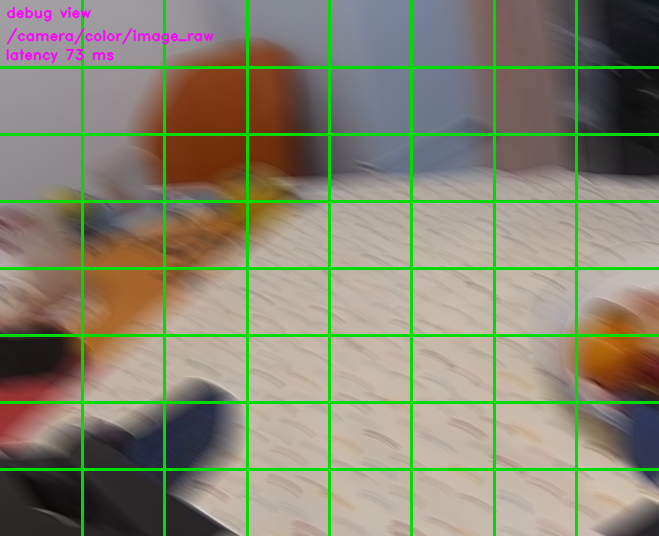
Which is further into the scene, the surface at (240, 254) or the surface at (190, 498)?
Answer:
the surface at (240, 254)
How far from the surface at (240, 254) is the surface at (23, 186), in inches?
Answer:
about 37.1 inches
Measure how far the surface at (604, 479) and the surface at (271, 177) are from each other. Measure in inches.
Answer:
about 22.5 inches
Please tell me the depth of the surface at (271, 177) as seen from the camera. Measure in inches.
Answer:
about 30.4 inches
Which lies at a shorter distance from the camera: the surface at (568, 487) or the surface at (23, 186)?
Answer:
the surface at (568, 487)
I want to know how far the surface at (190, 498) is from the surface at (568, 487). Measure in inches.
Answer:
about 9.5 inches
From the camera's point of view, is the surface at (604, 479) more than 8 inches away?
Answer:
yep
